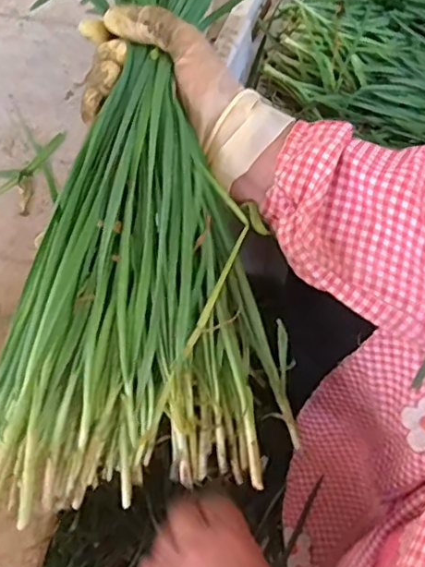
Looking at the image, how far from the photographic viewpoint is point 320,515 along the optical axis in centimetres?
52.9

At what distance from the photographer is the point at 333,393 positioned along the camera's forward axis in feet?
1.422

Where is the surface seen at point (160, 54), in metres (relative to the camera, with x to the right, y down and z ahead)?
(-0.032, -0.139, 0.340)

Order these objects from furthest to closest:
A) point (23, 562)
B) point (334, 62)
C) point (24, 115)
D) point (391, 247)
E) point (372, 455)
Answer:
point (334, 62)
point (24, 115)
point (372, 455)
point (23, 562)
point (391, 247)

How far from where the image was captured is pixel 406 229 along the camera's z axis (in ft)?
1.013

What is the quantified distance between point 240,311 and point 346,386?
0.114 meters

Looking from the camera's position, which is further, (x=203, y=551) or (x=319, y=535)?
(x=319, y=535)

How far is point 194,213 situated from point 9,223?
20.6cm

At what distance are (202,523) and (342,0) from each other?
1.596 ft

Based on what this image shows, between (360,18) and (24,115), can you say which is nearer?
(24,115)

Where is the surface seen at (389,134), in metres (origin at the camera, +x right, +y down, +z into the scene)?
(0.178, -0.151, 0.572)

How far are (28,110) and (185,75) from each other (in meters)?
0.226

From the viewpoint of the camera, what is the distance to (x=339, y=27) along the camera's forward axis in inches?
21.79

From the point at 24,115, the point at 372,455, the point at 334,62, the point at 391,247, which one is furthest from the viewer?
the point at 334,62

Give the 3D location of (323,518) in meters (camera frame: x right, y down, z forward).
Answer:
(0.097, 0.204, 0.527)

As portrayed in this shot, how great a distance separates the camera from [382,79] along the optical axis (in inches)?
22.47

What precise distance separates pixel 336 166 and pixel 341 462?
0.268 metres

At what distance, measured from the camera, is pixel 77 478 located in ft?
1.105

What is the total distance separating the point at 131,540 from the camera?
2.017 ft

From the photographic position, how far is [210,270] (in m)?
0.336

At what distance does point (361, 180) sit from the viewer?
31.7 cm

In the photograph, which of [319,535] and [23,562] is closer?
[23,562]

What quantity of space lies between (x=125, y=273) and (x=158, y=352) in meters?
0.050
